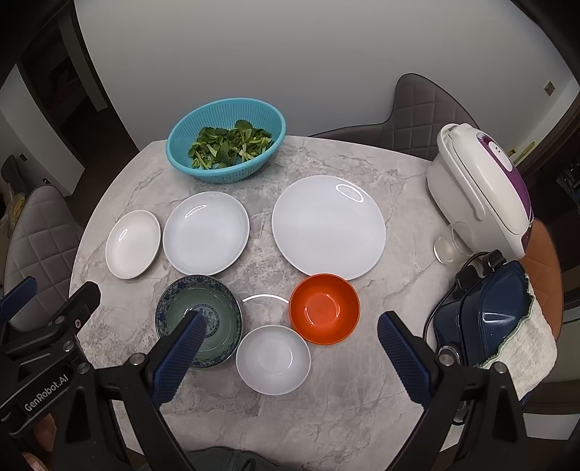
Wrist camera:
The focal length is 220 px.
### What's the range from the camera to the spot at (126, 354) (cm)? Round it.
31 cm

### What's the distance from my viewpoint to the spot at (120, 155) (cm)? Round it.
147 cm

### Is the separation between the spot at (212, 218) and the camera under 100 cm? True or false?
true

### Distance of the spot at (407, 192) relative to the spot at (324, 166) (cm)? Round it.
21 cm

### How far off is the spot at (324, 166) from whoever took this picture (cm)? Round it.
49 cm

